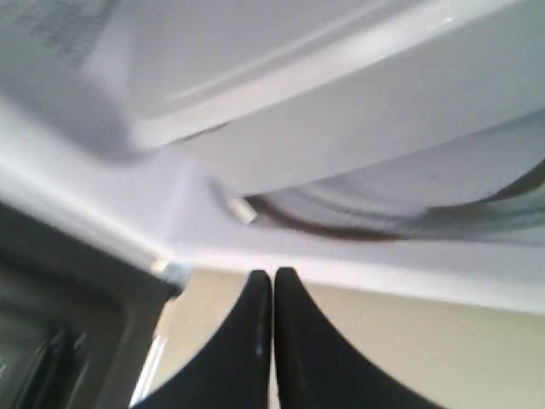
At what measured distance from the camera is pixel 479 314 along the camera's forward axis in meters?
0.18

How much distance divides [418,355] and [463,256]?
5.8 centimetres

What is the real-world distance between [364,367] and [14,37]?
0.19 metres

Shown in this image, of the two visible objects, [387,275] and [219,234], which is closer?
[387,275]

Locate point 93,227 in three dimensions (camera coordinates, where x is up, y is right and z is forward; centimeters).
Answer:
(-1.8, -8.1, 19.1)

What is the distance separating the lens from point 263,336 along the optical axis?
3.40 inches

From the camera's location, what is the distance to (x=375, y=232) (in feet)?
0.58

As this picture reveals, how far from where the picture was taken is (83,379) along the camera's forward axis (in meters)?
0.20

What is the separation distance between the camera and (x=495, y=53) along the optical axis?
13.8 centimetres

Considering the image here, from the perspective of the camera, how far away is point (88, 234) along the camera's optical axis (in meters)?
0.19

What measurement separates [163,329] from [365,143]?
0.17m

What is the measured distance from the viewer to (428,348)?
0.19 metres

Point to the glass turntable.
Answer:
(484,214)

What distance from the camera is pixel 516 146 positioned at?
0.17m

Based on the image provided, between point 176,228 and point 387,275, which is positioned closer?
point 387,275

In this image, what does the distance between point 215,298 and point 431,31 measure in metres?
0.19

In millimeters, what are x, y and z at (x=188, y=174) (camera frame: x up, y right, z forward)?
(8, -48, 245)

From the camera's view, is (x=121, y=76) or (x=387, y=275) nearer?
(x=387, y=275)

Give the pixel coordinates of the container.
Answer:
(357, 127)
